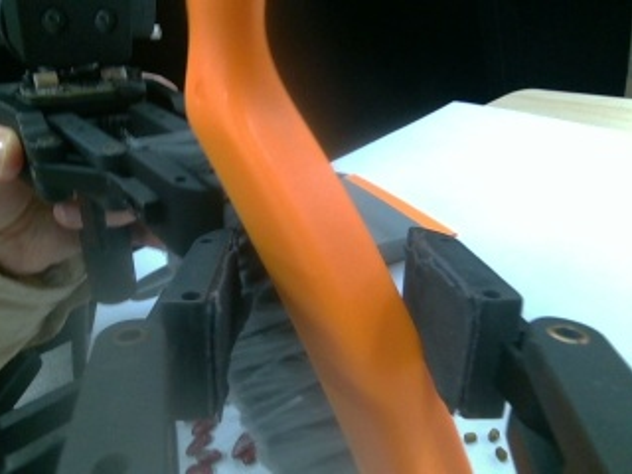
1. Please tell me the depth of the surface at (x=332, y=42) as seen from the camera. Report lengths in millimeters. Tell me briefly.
From where the picture was taken, the surface at (x=332, y=42) is about 896mm away.
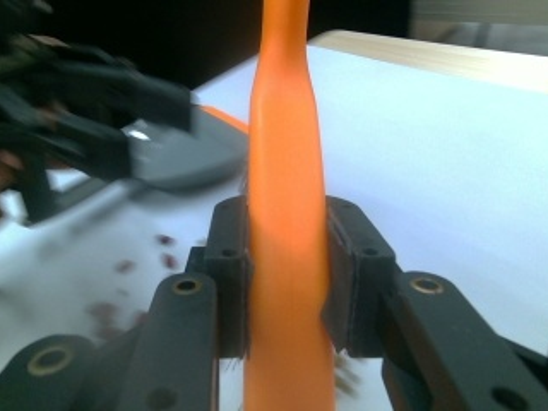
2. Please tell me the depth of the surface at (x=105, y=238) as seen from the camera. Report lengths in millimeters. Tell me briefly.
From where the picture was taken, the surface at (x=105, y=238) is about 348mm away.
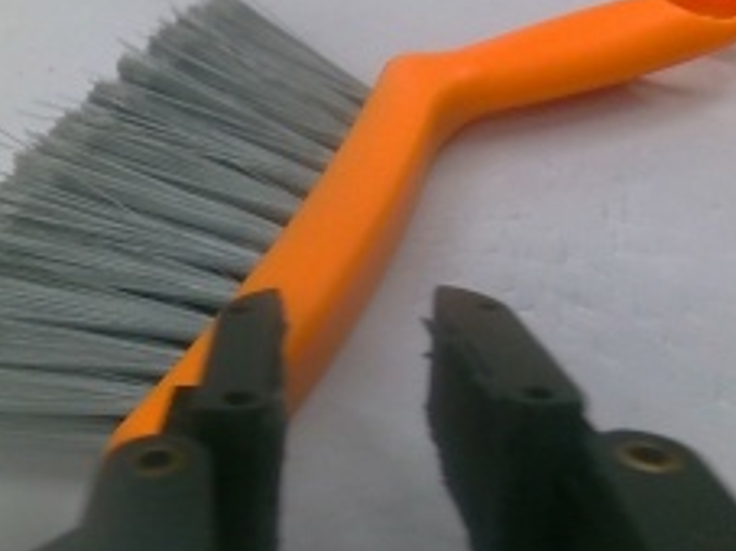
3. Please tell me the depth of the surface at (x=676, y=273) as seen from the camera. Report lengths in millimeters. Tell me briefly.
From where the picture was taken, the surface at (x=676, y=273) is about 155mm away.
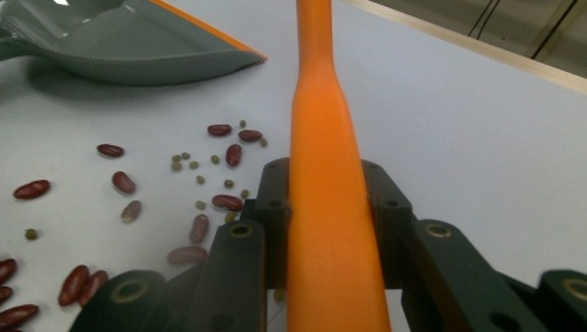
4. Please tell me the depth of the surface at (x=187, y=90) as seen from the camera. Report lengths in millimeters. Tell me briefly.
From where the picture was taken, the surface at (x=187, y=90) is about 224mm away.
